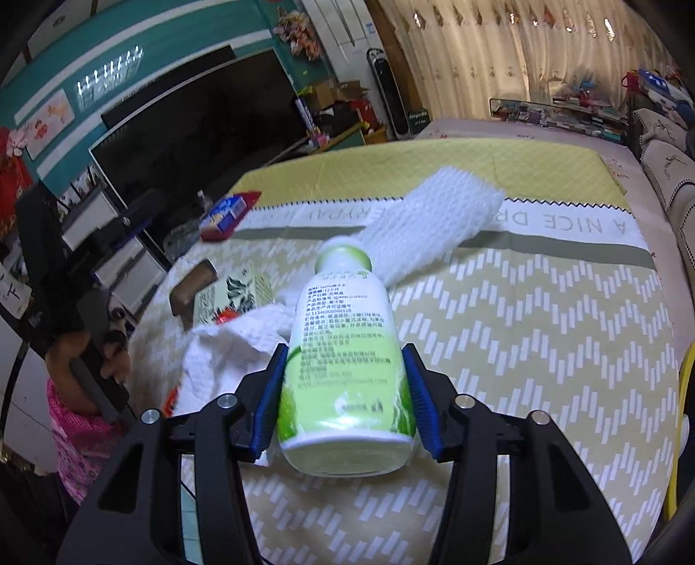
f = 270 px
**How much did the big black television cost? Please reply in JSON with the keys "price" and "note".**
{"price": null, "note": "The photo doesn't show what the television cost, so I can't tell."}

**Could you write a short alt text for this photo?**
A black gripper with blue pads holds a green and white bottle over a table covered with a patterned cloth.

**Can you tell how far the point at column 287, row 245 is from the camera?**
0.30 m

**From the camera's point of view, which is nearer: the white towel near column 230, row 348 or the point at column 365, row 195?**
the white towel near column 230, row 348

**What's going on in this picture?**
In a living room, a gripper is holding a bottle above a cloth-covered table with bubble wrap and a white cloth on it, while a hand in a pink sleeve holds another black device on the left.

**Estimate how far from the lens the point at column 292, row 60 is.**
1.66 m

